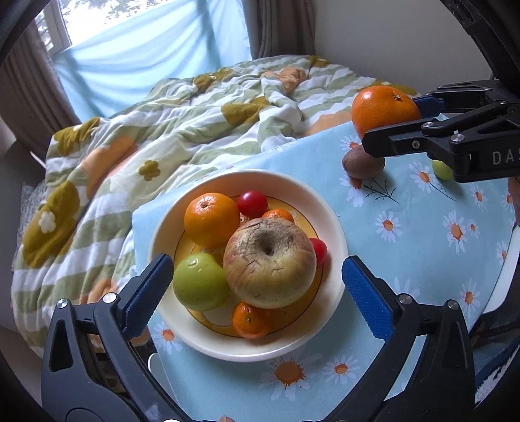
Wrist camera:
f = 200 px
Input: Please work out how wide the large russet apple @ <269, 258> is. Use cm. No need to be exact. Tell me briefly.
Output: Best guess: 7 cm.
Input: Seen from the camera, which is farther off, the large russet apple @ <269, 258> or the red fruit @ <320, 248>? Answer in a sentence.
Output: The red fruit is the more distant one.
